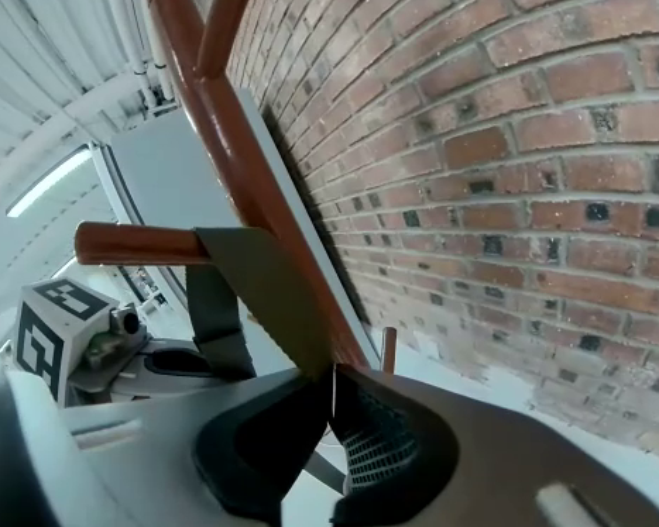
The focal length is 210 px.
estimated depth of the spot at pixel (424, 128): 0.316 m
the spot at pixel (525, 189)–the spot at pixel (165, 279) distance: 0.853 m
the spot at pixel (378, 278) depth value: 0.728 m
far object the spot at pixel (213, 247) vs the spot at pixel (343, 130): The spot at pixel (343, 130)
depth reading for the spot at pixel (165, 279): 0.552 m
